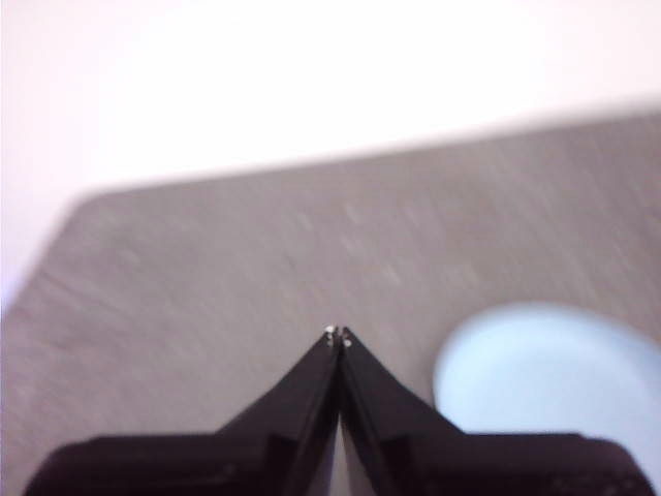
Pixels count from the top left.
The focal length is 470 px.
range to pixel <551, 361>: 0.395 m
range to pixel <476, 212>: 0.597 m
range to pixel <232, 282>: 0.532 m
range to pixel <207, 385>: 0.419 m
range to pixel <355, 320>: 0.464 m
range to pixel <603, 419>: 0.350 m
